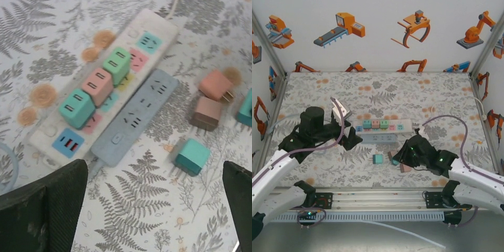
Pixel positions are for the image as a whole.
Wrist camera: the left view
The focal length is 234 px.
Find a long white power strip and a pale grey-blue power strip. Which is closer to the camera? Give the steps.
Long white power strip: at (163, 25), depth ≈ 40.3 cm
Pale grey-blue power strip: at (137, 117), depth ≈ 35.5 cm
Comparison: 35.5 < 40.3
Answer: pale grey-blue power strip
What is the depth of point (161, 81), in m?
0.38
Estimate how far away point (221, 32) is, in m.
0.45
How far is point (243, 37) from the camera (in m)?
0.45
